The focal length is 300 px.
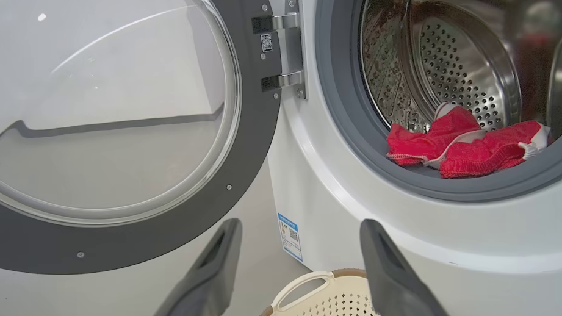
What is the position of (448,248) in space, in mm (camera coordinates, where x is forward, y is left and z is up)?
(354, -208, -112)

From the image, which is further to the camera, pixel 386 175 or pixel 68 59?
pixel 386 175

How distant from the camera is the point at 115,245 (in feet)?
1.254

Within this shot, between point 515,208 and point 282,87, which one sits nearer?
point 515,208

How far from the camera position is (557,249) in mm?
259

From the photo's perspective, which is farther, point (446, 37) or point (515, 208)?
point (446, 37)

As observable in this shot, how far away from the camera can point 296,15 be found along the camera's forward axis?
0.411m

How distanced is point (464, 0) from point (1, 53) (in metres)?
0.683

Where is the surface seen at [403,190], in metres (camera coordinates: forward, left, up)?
(0.386, -0.161, -0.044)

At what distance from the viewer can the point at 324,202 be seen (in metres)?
0.494

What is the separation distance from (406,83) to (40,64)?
24.48 inches

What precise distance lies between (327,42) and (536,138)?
0.889 feet

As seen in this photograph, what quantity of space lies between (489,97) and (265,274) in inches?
23.46

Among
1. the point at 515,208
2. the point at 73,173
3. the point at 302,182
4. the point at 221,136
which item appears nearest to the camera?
the point at 515,208

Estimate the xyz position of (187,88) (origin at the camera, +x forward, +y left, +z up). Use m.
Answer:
(0.385, 0.118, 0.087)

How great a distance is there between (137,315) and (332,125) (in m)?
0.535

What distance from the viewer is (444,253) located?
354 millimetres

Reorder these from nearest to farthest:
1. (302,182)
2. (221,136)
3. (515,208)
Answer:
(515,208) → (221,136) → (302,182)

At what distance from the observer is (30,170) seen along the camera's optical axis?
12.75 inches

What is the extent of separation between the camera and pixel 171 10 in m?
0.345

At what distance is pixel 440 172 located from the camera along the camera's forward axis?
0.361 meters

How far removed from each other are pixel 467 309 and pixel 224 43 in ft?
1.457

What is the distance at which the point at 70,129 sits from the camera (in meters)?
0.339
